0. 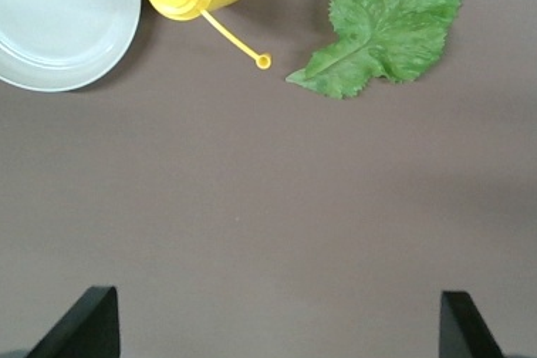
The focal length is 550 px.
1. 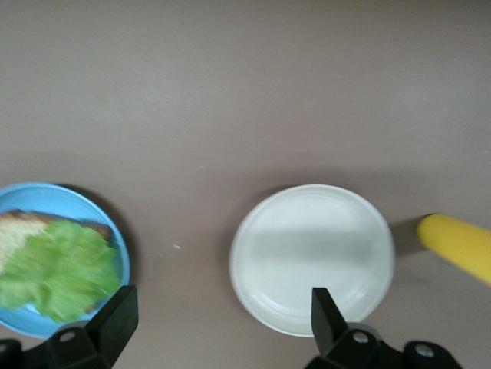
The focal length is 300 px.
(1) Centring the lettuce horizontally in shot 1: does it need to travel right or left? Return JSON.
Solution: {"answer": "right"}
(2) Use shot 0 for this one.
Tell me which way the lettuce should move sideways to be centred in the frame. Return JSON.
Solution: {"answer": "left"}
